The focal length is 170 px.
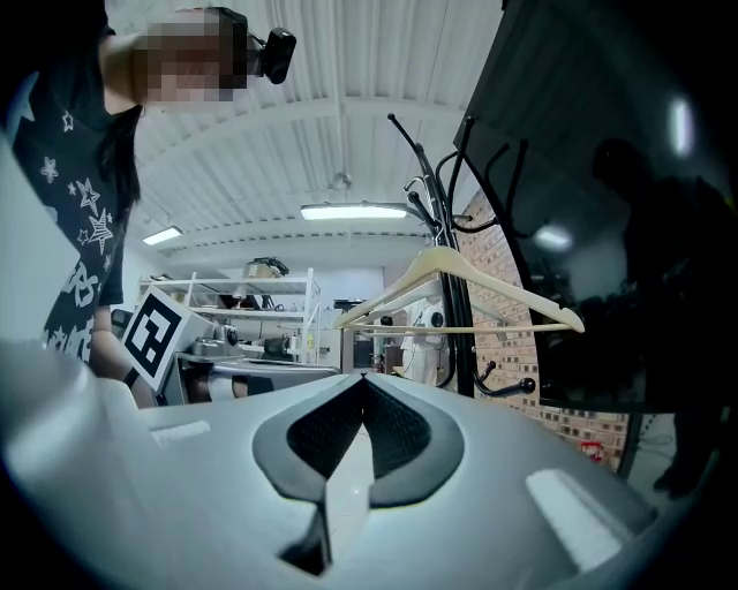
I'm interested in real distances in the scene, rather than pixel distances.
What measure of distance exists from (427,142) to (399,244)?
1509 mm

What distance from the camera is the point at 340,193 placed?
1.876 meters

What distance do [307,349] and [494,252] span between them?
195.3 cm

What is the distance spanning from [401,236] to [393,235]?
129 millimetres

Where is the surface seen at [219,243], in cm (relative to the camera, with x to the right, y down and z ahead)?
(-268.7, -86.5, 248.6)

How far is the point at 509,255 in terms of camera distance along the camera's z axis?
1084 mm

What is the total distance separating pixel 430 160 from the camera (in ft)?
4.772

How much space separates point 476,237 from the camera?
145.0 centimetres

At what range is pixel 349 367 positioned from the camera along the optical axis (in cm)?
328.9

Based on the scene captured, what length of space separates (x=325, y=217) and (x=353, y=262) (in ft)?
3.448

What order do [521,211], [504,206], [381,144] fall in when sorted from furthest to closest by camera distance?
[381,144] → [504,206] → [521,211]

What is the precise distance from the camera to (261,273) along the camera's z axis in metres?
1.938

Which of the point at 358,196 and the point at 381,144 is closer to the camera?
the point at 381,144

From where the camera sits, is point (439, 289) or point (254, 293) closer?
point (439, 289)

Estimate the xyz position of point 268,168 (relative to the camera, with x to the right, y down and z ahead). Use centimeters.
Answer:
(-108.2, -130.5, 146.4)

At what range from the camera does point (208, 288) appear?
2.043 meters

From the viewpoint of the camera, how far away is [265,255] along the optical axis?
2.487m

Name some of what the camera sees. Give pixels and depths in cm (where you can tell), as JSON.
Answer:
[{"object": "rack", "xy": [458, 346], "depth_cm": 27.7}, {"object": "hanger", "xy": [439, 261]}]
